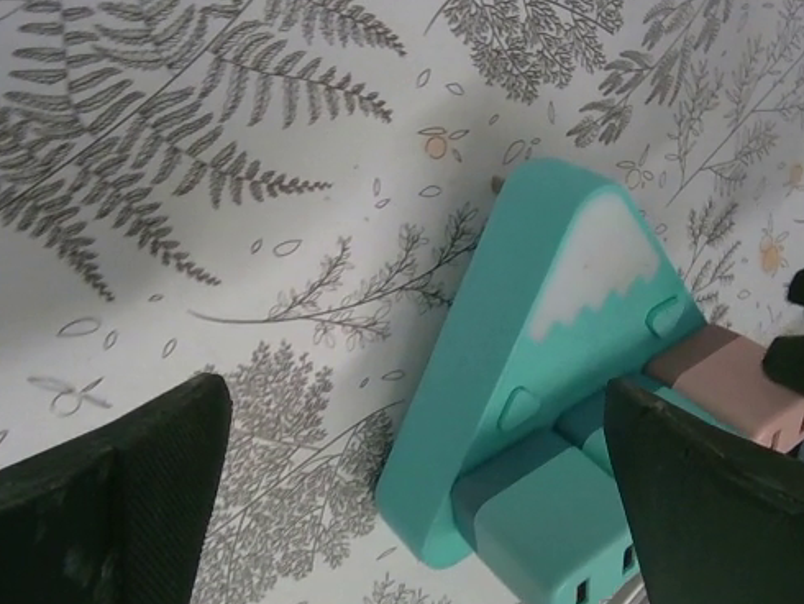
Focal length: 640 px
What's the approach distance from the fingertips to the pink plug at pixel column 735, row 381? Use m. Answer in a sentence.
The gripper's remaining advance to be level with the pink plug at pixel column 735, row 381 is 0.04 metres.
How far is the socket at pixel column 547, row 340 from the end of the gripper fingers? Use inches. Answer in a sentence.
The straight-line distance between the gripper tips and the socket at pixel column 547, row 340 is 2 inches.
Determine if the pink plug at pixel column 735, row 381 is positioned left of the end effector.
No
